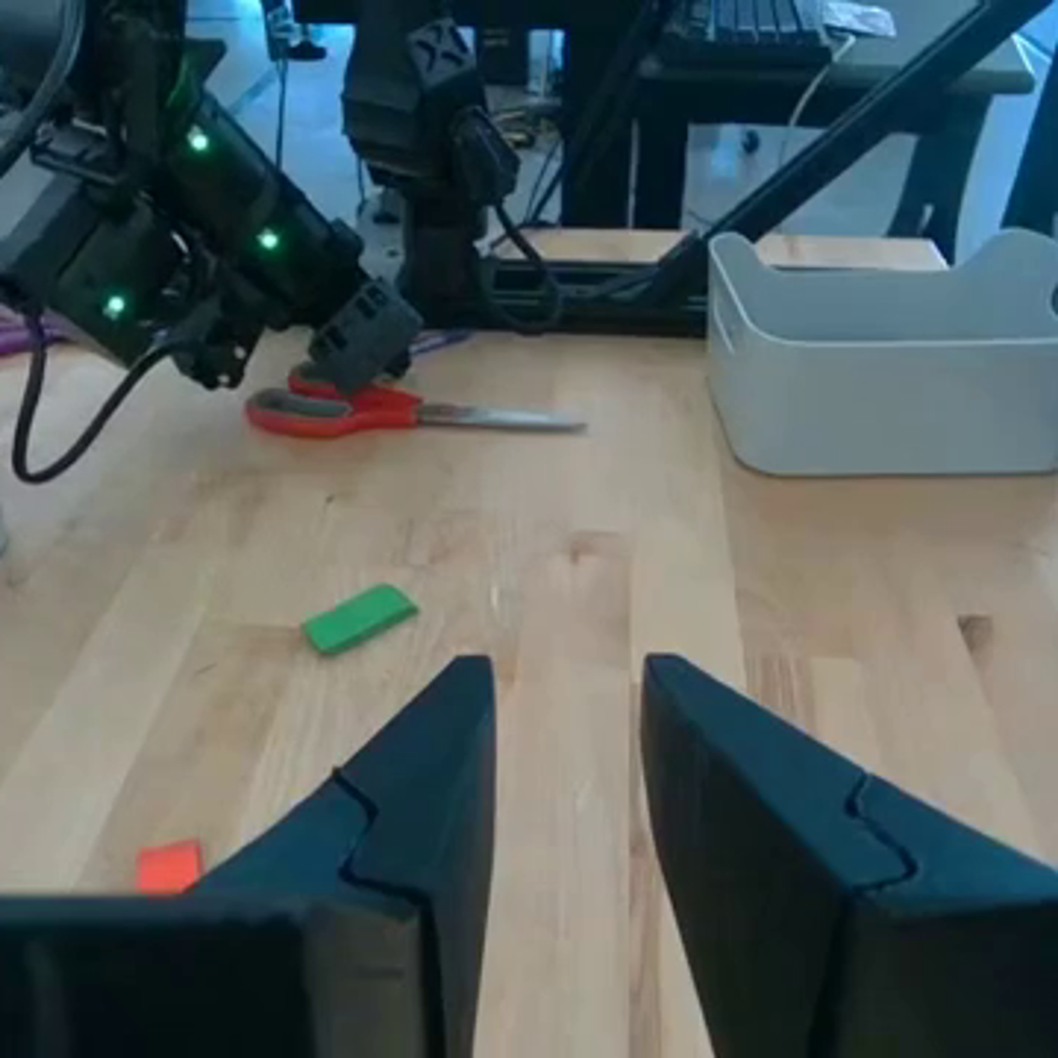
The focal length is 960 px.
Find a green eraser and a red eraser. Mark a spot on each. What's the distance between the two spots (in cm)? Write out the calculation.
Green eraser: at (374, 606), depth ≈ 42.0 cm
Red eraser: at (171, 862), depth ≈ 32.4 cm
Difference in the image plane ≈ 10.0 cm
Depth difference = 42.0 - 32.4 = 9.6 cm
Total distance = √(difference in the image plane² + depth difference²) = √(10.0² + 9.6²) = 13.9 cm
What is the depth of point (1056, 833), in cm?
33.0
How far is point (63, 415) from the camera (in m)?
0.563
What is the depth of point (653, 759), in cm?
9.8
